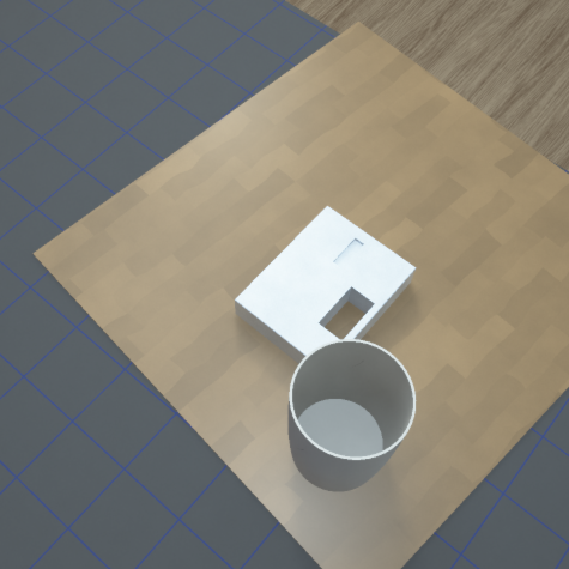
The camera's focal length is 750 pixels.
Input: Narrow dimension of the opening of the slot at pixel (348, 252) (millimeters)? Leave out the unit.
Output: 8
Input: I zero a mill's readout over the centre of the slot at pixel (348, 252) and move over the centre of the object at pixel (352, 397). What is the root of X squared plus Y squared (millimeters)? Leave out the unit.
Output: 138
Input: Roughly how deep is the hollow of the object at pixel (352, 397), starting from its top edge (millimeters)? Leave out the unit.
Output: 91
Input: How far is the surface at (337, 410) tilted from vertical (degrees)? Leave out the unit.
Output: 90
